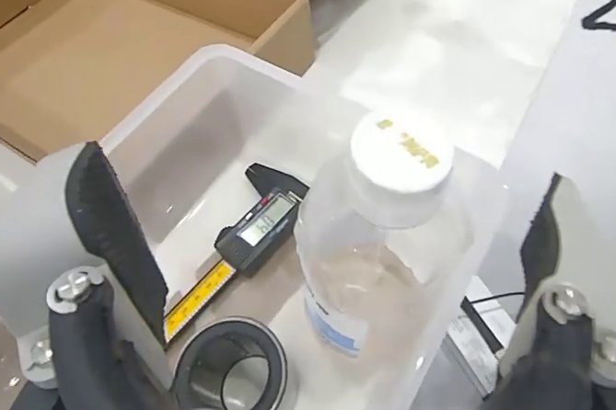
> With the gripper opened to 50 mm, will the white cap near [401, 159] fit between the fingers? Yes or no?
yes
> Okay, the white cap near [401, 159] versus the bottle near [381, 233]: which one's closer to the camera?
white cap
